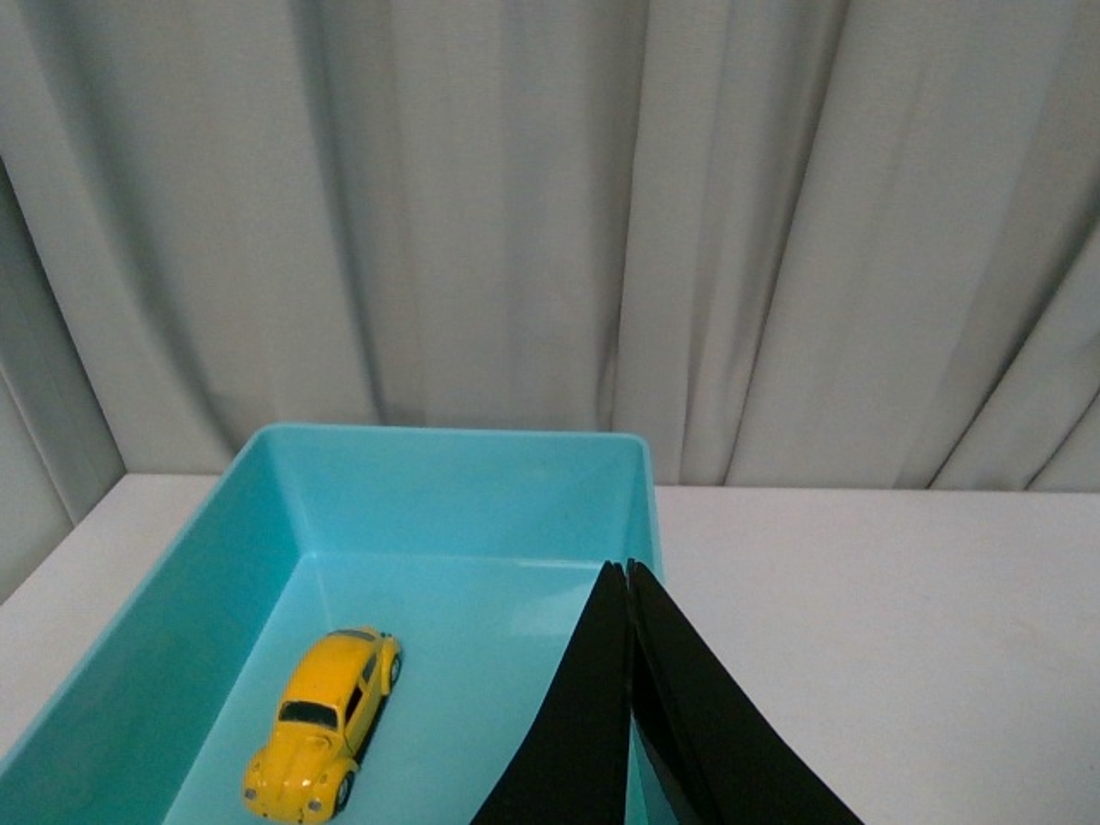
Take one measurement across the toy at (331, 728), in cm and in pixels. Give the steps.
True size ≈ 4.6 cm
Edges: (279, 706), (365, 742)
Size in the image = √((365 − 279)² + (742 − 706)²) = 93 px
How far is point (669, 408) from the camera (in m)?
0.49
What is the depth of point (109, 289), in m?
0.45
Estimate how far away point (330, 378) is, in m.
0.48
